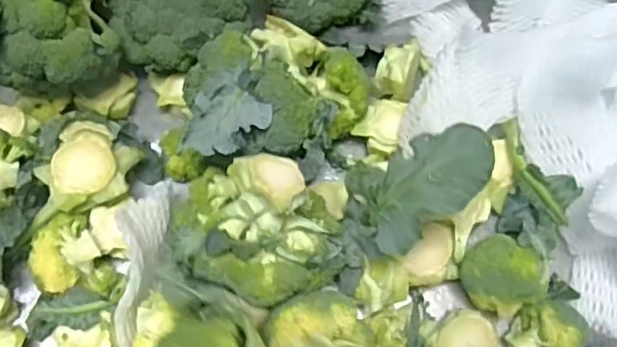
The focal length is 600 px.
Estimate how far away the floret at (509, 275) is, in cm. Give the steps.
Edge pixels: (458, 276), (548, 276)
Physical size ≈ 7.0 cm
Size in pixels = 548 - 458 = 90 px
Depth = focal length · physical size / size in pixels = 600 · 7.0 / 90 = 46.7 cm
